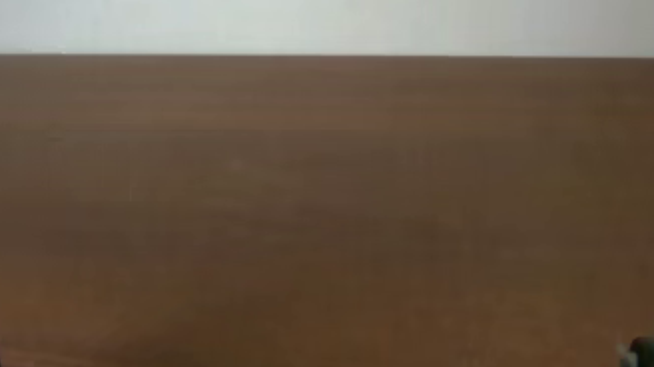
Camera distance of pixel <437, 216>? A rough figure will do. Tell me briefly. In this image, the depth of pixel <437, 216> is roughly 41 centimetres.
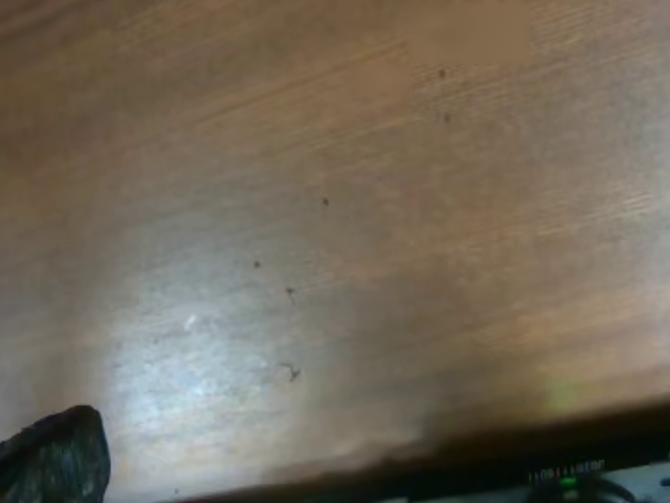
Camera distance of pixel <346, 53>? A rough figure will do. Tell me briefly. In this image, the depth of pixel <346, 53> is roughly 27 centimetres.
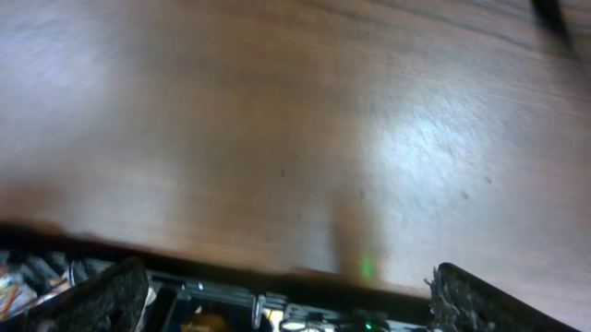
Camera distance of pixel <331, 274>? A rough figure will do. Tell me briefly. In this image, the depth of pixel <331, 274> is roughly 35 centimetres.
